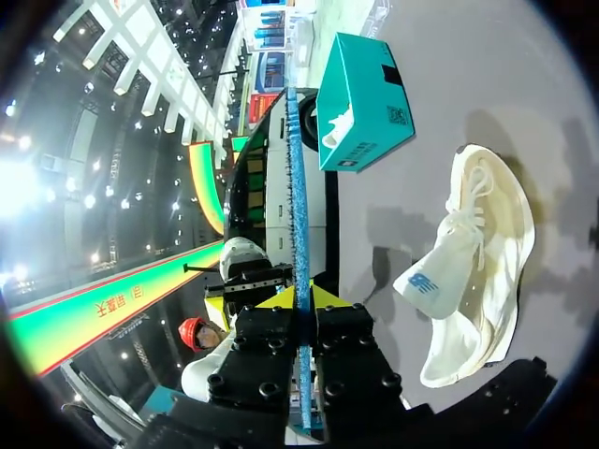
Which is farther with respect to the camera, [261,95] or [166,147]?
[261,95]

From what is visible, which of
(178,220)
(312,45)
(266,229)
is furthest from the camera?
(178,220)

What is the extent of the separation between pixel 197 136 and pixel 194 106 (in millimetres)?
1235

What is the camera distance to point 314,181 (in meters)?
2.608

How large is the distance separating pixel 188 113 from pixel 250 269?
7.823m

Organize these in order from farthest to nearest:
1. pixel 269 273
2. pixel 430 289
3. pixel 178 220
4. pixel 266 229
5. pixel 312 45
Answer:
pixel 178 220 > pixel 312 45 > pixel 266 229 > pixel 269 273 > pixel 430 289

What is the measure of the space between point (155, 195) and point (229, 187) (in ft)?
14.096

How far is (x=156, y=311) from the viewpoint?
4365 millimetres

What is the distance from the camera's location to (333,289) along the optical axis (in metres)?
2.571

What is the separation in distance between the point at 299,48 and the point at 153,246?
7348 millimetres

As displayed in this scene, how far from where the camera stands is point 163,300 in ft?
15.574

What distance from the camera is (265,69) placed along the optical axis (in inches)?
233.60

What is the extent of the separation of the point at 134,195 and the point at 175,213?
183.0 cm

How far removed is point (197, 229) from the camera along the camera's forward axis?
6.449 metres

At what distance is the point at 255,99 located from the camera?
624.0cm

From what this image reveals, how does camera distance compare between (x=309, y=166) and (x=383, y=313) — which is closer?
(x=383, y=313)

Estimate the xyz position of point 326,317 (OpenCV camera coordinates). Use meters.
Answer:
(0.010, 0.047, 0.082)

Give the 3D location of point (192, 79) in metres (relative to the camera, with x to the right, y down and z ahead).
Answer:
(-4.222, -5.137, 5.348)

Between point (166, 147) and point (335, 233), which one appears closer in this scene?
point (335, 233)

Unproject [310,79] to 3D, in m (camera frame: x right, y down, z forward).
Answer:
(0.176, -3.609, 4.372)

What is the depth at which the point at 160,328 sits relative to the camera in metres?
4.295

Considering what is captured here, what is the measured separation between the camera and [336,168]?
0.654 metres

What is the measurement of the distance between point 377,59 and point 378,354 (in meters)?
0.520
